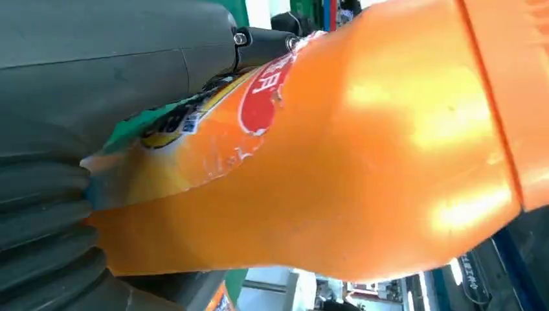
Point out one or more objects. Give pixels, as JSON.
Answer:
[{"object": "bottle", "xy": [362, 148]}]

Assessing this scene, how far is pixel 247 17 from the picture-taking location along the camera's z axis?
2.482ft
